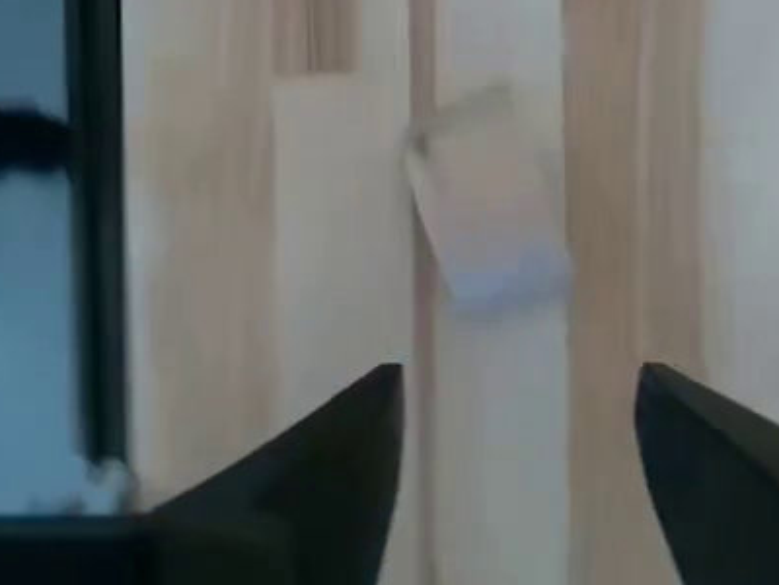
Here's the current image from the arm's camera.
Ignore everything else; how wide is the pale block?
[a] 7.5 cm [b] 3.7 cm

b

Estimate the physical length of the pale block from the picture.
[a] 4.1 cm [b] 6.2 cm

b

